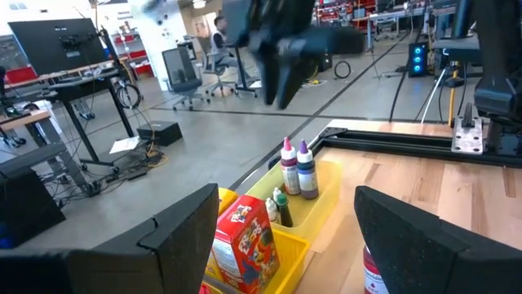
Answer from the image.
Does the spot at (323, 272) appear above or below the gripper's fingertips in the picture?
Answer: below
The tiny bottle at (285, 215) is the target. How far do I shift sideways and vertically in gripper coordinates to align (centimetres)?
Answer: right 2.7, down 20.0
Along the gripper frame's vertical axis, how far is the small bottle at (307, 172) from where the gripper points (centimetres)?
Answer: down 15.1
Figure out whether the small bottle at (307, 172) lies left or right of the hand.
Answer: right
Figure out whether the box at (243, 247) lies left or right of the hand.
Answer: left
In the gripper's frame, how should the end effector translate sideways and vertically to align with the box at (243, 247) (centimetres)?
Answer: left 3.4, down 15.7
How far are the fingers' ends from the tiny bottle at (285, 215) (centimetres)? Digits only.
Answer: 34.8
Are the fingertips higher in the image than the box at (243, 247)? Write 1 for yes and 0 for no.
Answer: 1
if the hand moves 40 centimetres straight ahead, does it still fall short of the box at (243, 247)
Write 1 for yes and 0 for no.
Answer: 0
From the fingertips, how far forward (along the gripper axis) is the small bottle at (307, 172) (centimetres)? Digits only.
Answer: 34.6
